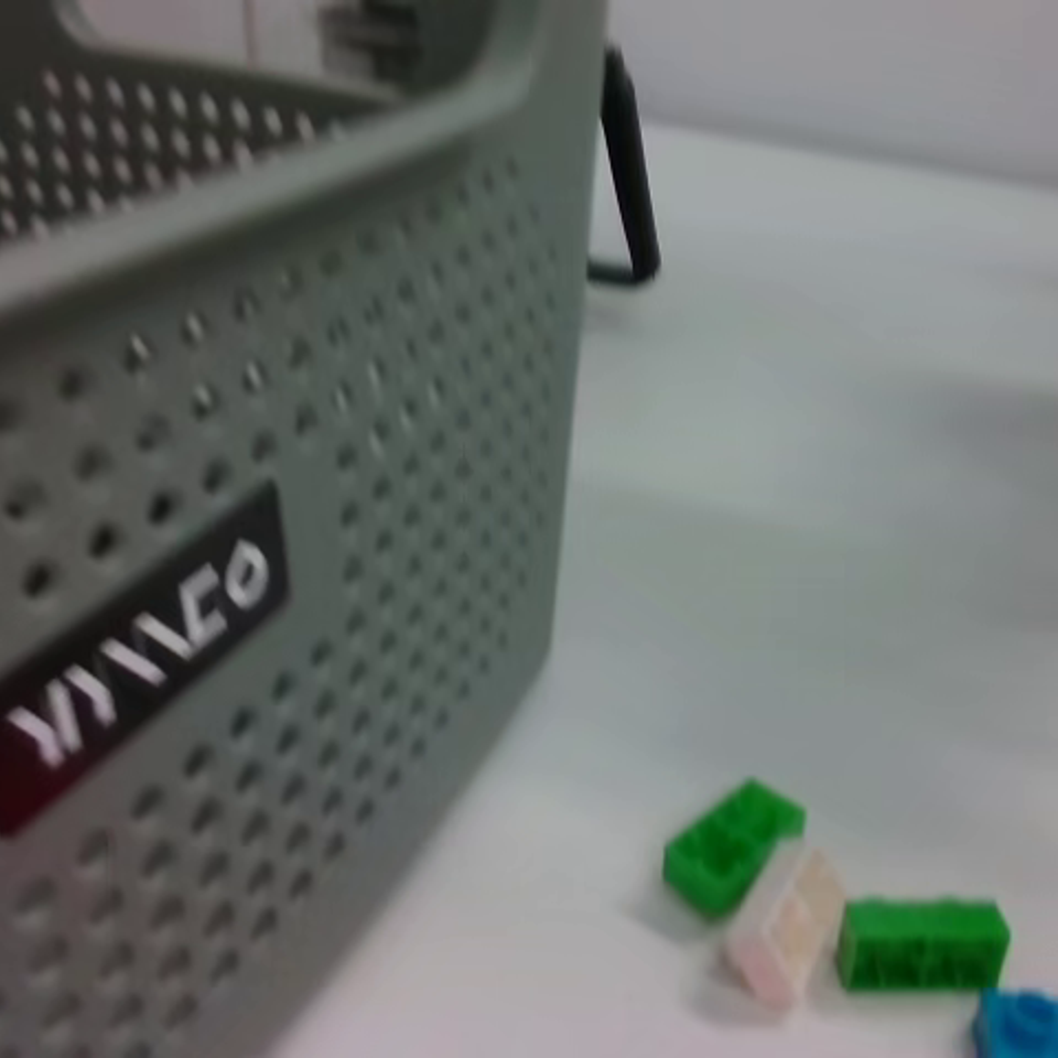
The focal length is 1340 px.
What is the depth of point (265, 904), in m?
0.222
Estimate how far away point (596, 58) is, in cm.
27.0
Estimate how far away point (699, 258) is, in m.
0.659
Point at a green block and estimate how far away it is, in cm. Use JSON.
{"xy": [715, 860], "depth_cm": 28.7}
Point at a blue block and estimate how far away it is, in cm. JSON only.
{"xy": [1019, 1023], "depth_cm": 25.0}
